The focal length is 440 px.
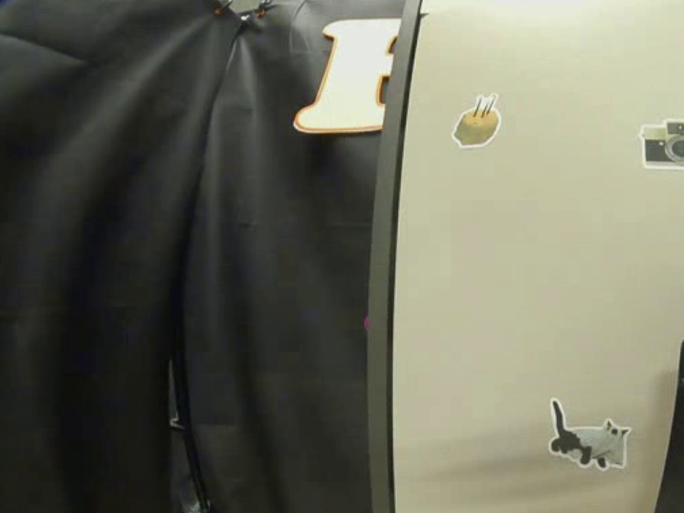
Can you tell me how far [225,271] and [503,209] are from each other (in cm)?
57.8

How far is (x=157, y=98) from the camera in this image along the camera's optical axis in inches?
25.52

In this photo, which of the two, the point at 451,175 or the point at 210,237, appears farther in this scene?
the point at 210,237

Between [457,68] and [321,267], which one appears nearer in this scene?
[457,68]

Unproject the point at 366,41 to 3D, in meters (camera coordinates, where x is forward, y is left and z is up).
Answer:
(0.750, -0.010, 0.477)

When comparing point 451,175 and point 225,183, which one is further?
point 225,183

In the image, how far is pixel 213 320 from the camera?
2.411 feet

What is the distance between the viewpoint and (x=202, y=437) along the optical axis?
27.46 inches

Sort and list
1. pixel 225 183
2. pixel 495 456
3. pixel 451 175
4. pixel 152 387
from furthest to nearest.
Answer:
pixel 225 183
pixel 152 387
pixel 451 175
pixel 495 456

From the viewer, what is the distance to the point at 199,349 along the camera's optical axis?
28.50 inches

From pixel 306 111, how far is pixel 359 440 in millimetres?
670

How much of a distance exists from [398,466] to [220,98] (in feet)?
2.65

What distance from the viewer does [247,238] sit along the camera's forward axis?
0.77m

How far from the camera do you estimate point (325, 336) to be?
2.392 ft

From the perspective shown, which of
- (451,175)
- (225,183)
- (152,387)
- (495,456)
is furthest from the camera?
(225,183)

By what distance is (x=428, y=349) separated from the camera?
28.9cm

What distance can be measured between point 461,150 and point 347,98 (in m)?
0.50

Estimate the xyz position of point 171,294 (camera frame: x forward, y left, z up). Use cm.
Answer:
(69.8, 29.3, -5.6)

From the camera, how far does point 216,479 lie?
688 mm

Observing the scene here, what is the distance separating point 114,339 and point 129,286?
90 millimetres

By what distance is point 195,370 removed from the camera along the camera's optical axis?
71.8 cm

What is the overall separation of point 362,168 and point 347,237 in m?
0.14

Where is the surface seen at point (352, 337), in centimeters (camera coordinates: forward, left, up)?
(72.1, -1.7, -15.4)
